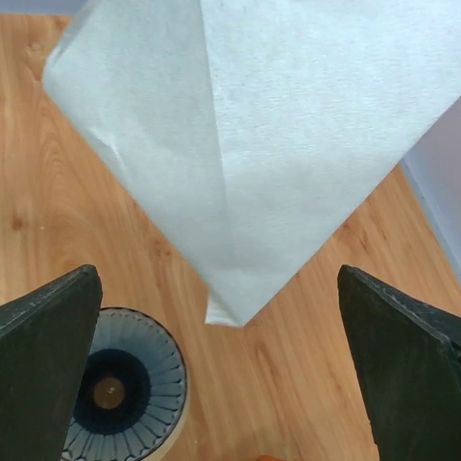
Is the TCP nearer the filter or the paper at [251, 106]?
The paper
